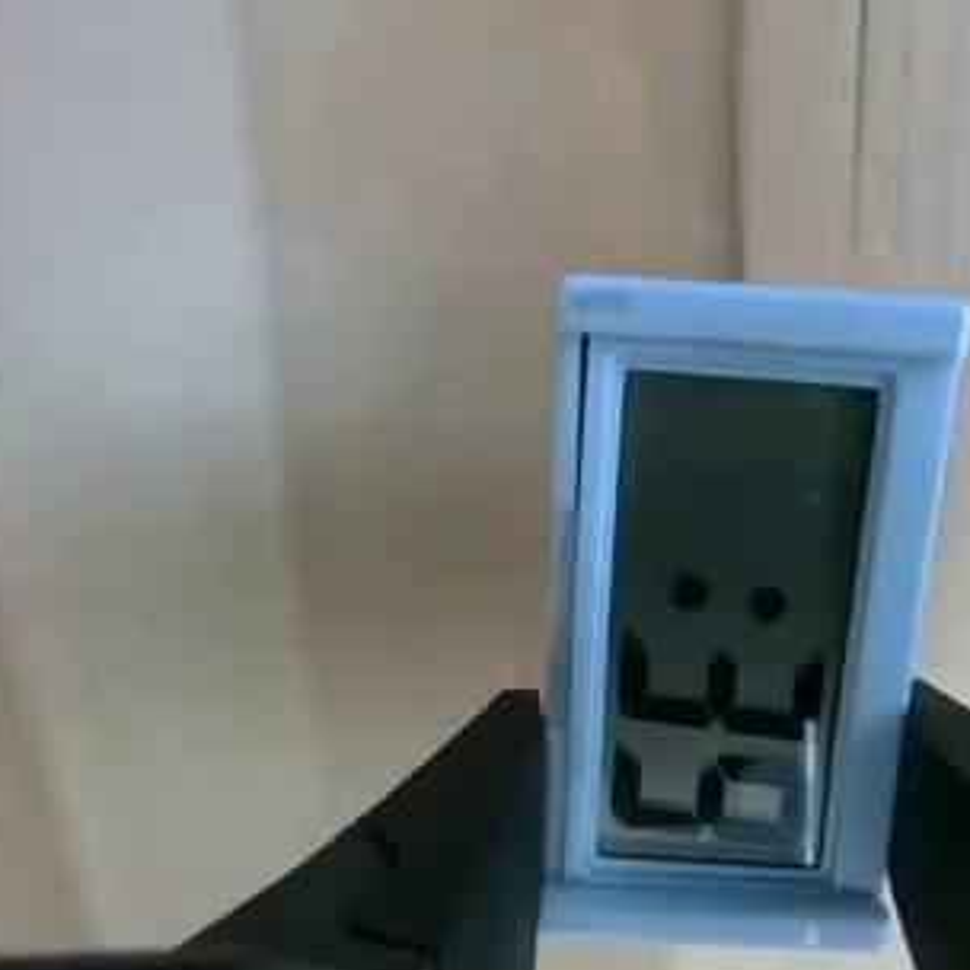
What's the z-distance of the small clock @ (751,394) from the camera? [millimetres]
87

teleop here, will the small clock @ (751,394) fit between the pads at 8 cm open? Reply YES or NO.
YES.

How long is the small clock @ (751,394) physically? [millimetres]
58

